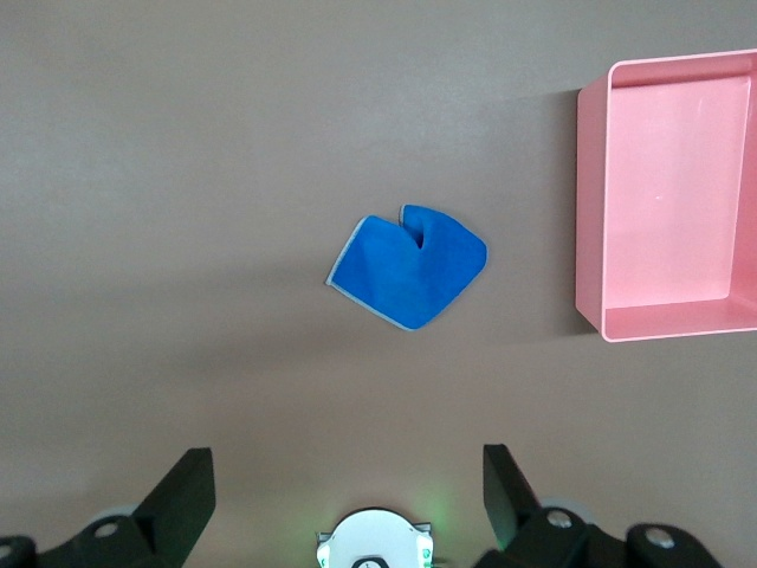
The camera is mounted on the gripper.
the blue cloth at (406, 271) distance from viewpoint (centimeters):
63.0
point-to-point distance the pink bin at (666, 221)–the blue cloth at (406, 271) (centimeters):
36.3
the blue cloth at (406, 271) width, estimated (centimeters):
17.1
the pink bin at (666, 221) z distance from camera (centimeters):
62.2
